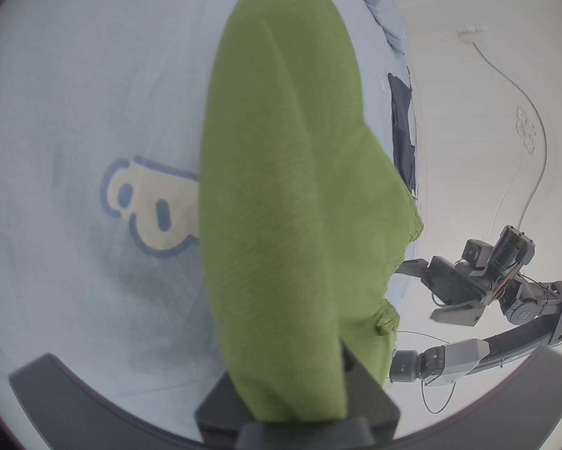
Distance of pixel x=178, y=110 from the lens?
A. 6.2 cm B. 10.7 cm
A
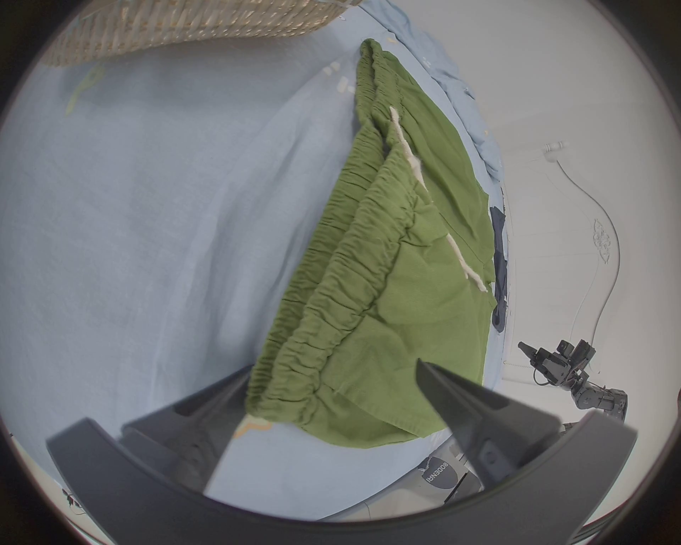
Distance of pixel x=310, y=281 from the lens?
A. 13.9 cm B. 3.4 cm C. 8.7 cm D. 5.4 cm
C
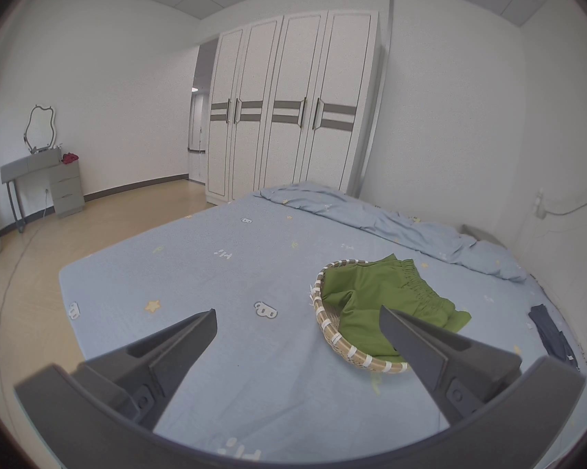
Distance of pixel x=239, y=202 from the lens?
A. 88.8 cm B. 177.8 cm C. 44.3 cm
A
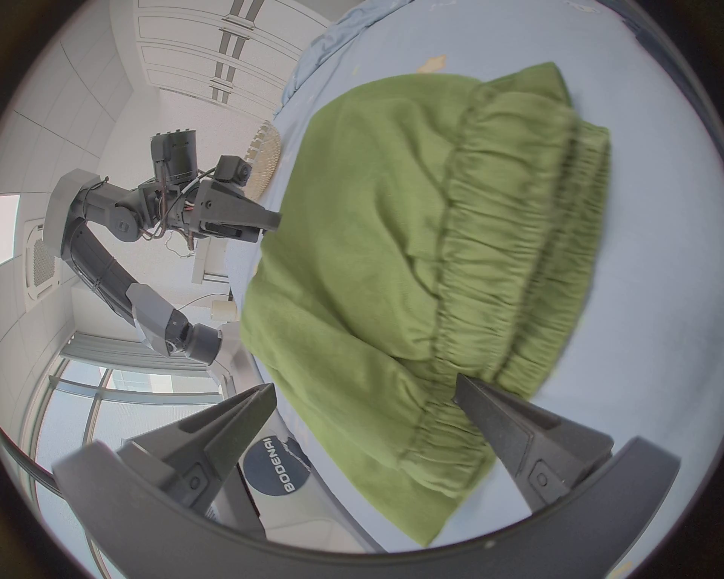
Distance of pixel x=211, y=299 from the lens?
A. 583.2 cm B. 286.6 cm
B
